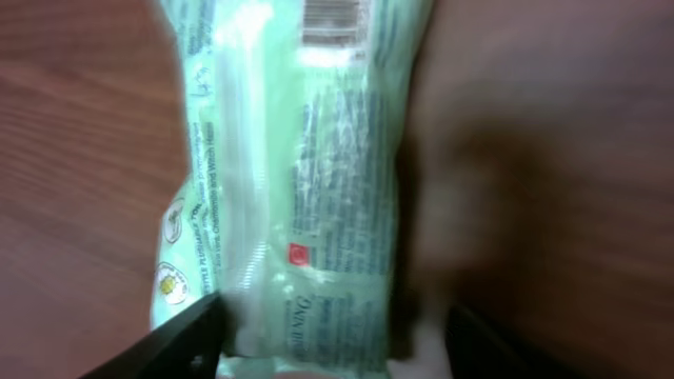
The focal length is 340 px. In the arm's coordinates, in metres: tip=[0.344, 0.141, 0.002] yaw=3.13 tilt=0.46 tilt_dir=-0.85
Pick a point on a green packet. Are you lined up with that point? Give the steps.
Green packet: at (279, 222)
Going straight down, the gripper lands at: (333, 313)
Offset right in the picture ≈ -0.009 m
Offset up in the picture ≈ 0.028 m
Picture right, in the arm's axes = (cos(yaw), sin(yaw)) = (cos(3.13), sin(3.13)) = (-1.000, 0.012)
Picture up, in the arm's axes = (-sin(yaw), cos(yaw)) = (-0.012, -1.000)
Move = offset right × picture right + offset up × picture up = -0.009 × (-1.000, 0.012) + 0.028 × (-0.012, -1.000) = (0.009, -0.028) m
Goal = tip + move = (0.344, 0.141) + (0.009, -0.028) = (0.353, 0.113) m
Length of the move = √(0.009² + (-0.028)²) = 0.029 m
Lined up (within 0.02 m)? 0.029 ≥ 0.02, so no
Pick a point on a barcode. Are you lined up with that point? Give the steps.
Barcode: at (335, 26)
Going straight down, the gripper lands at: (333, 313)
Offset right in the picture ≈ 0.004 m
Offset up in the picture ≈ 0.072 m
Picture right, in the arm's axes = (cos(yaw), sin(yaw)) = (cos(3.13), sin(3.13)) = (-1.000, 0.012)
Picture up, in the arm's axes = (-sin(yaw), cos(yaw)) = (-0.012, -1.000)
Move = offset right × picture right + offset up × picture up = 0.004 × (-1.000, 0.012) + 0.072 × (-0.012, -1.000) = (-0.005, -0.072) m
Goal = tip + move = (0.344, 0.141) + (-0.005, -0.072) = (0.339, 0.069) m
Length of the move = √((-0.005)² + (-0.072)²) = 0.072 m
Lined up (within 0.02 m)? 0.072 ≥ 0.02, so no
